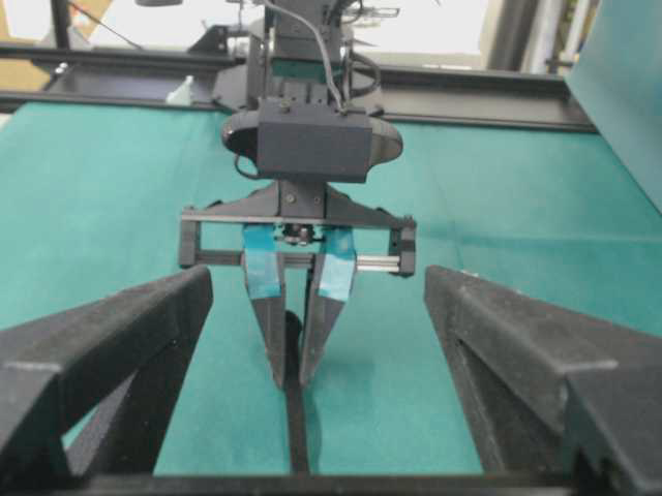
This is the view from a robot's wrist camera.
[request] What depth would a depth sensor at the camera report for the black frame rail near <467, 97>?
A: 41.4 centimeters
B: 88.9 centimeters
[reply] B
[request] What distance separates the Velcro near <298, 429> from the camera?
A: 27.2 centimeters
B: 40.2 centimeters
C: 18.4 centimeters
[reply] B
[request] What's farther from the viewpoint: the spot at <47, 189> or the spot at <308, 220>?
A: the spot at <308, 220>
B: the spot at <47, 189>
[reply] B
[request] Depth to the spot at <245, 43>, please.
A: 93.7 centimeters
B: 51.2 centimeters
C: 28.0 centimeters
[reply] A
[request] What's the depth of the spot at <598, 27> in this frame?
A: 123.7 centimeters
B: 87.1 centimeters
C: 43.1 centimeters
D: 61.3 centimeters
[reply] B
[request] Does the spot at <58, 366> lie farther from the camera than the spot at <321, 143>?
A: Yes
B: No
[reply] B
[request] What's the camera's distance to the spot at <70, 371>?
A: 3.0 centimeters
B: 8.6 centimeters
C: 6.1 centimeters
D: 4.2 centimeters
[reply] B
